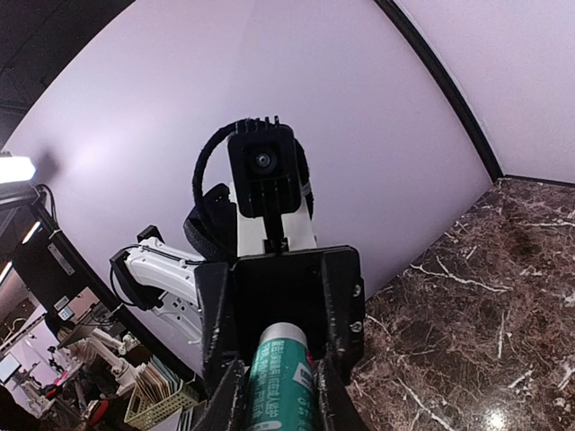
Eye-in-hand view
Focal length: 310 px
The spot at x=34, y=339 sits 2.586 metres from the camera.
The real-world distance between the spot at x=25, y=322 and the spot at x=67, y=394 is approximately 1.103 metres.
The distance from the camera to the spot at x=67, y=394 is 2.488 metres.
The z-distance from the camera to the spot at x=82, y=256 is 0.675 metres.
The front-to-back separation from the spot at x=284, y=372 back to the spot at x=453, y=150 is 0.620 metres.
Checking the spot at x=25, y=322 against the spot at x=490, y=245, the farther from the camera turns out to be the spot at x=25, y=322.
